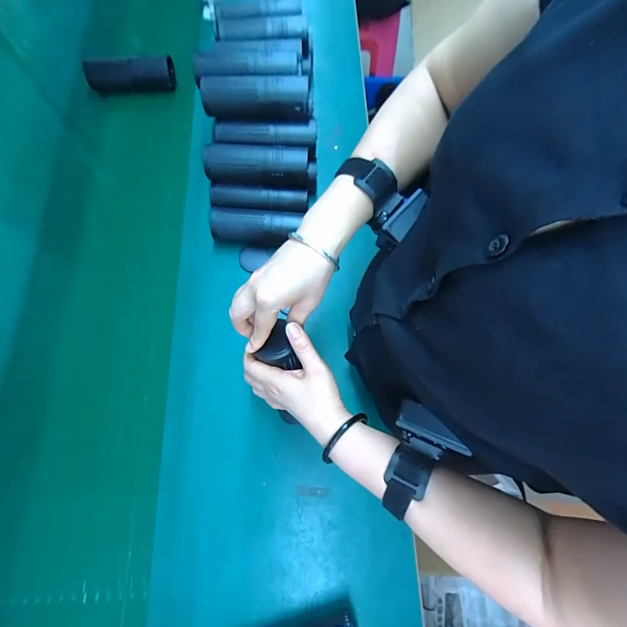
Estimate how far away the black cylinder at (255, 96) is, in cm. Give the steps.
Edge pixels: (200, 98), (311, 98)
True size ≈ 17.1 cm
Size in pixels = 311 − 200 = 111 px
Focal length ≈ 340 px
Distance = focal length × true size ÷ size in pixels = 340 × 17.1 ÷ 111 = 52.4 cm
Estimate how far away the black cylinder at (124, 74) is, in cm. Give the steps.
Edge pixels: (85, 77), (175, 73)
True size ≈ 18.5 cm
Size in pixels = √((175 − 85)² + (77 − 73)²) = 90 px
Distance = focal length × true size ÷ size in pixels = 340 × 18.5 ÷ 90 = 69.9 cm
